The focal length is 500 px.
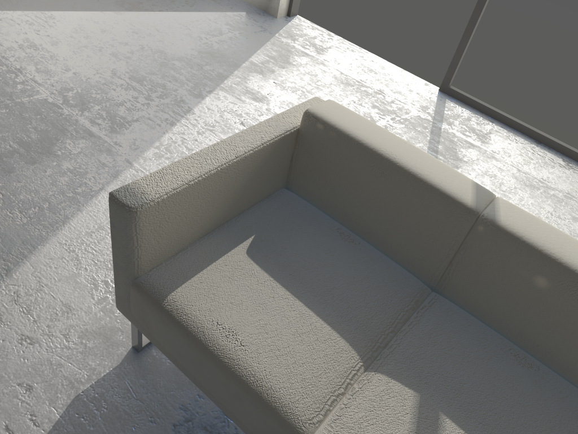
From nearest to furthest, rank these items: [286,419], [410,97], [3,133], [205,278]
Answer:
[286,419]
[205,278]
[3,133]
[410,97]

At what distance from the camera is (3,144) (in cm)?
206

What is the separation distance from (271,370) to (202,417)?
0.40 metres

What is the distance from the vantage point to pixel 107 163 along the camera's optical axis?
2.10 meters

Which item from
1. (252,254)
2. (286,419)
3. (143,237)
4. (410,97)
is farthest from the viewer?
(410,97)

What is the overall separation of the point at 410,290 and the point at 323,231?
0.99ft

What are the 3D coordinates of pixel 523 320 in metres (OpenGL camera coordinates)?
(0.60, -0.26, -1.27)

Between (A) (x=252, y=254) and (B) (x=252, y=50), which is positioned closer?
(A) (x=252, y=254)

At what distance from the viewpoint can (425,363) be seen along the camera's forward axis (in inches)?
47.9

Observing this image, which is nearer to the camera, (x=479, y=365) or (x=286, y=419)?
(x=286, y=419)

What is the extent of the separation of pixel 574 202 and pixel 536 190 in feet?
0.64

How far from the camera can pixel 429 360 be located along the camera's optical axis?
123 cm

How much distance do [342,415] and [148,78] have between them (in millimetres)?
2131

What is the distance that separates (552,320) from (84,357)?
127 centimetres

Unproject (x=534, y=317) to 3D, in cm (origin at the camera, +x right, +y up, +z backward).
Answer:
(61, -25, -125)

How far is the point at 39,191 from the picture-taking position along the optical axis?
1.91m

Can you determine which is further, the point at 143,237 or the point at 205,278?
the point at 205,278

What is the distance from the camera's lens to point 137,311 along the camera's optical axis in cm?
129

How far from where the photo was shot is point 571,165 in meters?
2.84

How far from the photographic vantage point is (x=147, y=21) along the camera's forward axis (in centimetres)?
315

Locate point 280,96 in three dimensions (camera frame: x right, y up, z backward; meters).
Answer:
(-0.05, 0.67, -2.78)

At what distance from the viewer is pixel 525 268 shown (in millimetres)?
1206

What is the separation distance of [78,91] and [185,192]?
156 cm
